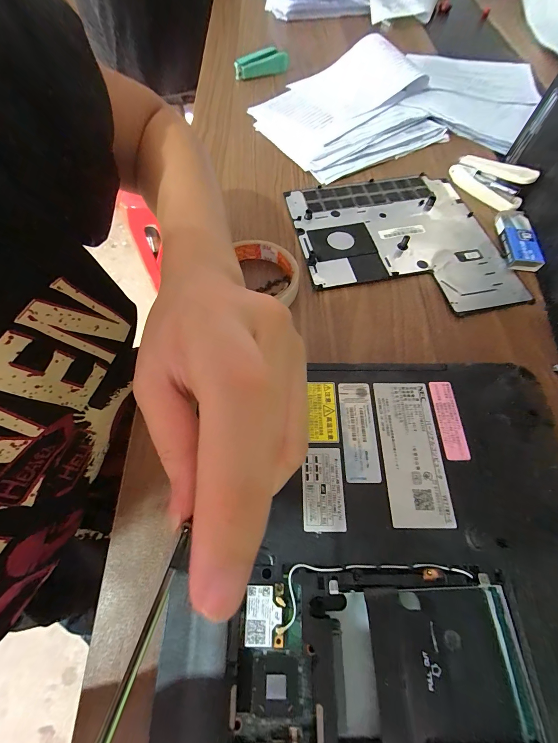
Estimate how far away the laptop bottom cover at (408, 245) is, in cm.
33.2
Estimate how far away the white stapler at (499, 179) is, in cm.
35.0
